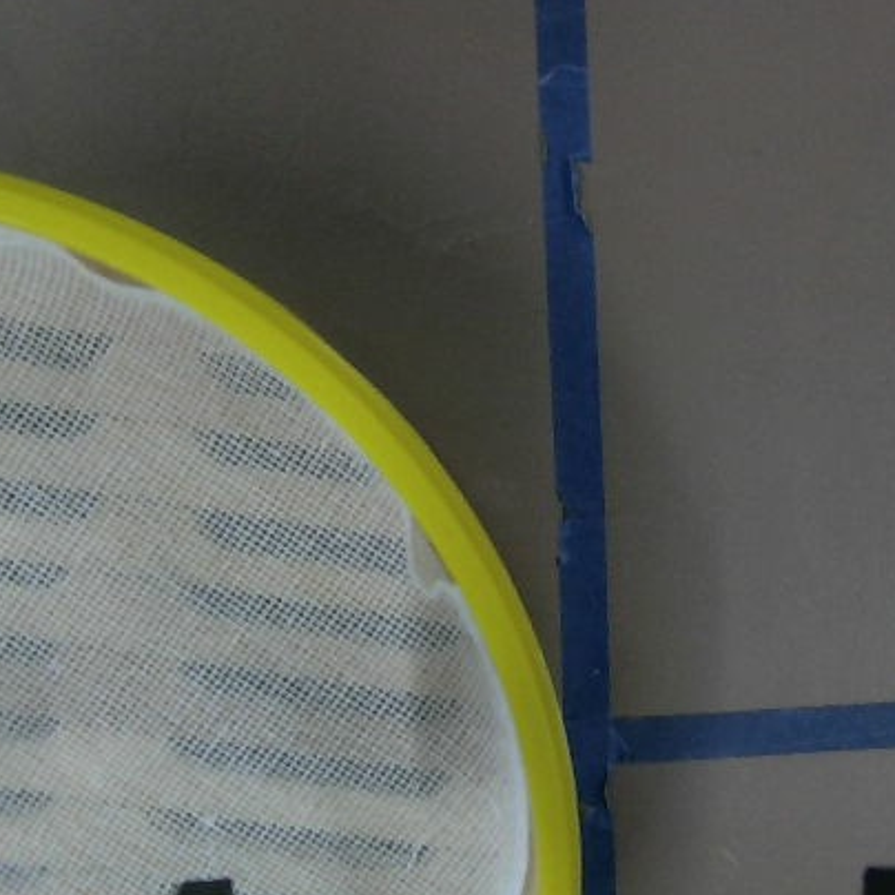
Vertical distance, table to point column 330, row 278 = 0.0 centimetres.
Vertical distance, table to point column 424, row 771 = 2.6 centimetres.
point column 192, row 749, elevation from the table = 2.2 centimetres.
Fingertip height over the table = 5.7 centimetres.
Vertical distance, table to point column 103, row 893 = 2.1 centimetres.
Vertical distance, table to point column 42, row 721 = 2.0 centimetres.
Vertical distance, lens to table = 21.0 centimetres.
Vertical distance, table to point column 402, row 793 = 2.6 centimetres.
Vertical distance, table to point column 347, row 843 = 2.4 centimetres.
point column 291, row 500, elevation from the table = 2.6 centimetres.
